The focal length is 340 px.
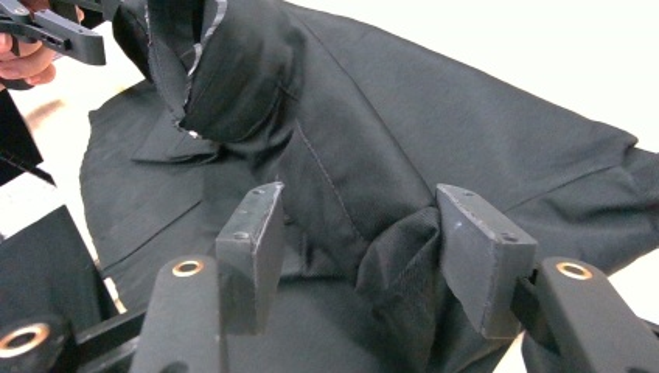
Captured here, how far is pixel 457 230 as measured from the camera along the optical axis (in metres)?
0.086

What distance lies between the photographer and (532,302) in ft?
0.216

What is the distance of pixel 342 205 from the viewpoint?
0.128 metres

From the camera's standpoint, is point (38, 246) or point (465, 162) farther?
point (38, 246)

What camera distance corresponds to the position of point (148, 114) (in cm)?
27.8

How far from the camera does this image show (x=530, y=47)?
8.42 inches

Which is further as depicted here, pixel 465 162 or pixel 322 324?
pixel 465 162

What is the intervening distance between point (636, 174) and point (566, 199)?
0.031 m

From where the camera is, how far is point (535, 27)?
8.85 inches

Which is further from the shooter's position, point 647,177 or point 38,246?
point 38,246

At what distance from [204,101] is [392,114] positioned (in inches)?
3.53

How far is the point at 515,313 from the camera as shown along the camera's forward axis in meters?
0.070

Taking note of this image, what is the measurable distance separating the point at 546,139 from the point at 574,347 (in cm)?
11.9

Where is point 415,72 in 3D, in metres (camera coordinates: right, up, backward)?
(0.045, 0.059, -0.176)

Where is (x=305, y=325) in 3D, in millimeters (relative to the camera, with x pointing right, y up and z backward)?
(-8, -49, -117)

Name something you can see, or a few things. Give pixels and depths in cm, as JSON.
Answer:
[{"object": "shirt", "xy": [434, 117], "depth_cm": 16.4}]

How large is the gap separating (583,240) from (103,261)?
0.748 feet

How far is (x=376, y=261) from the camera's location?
101mm
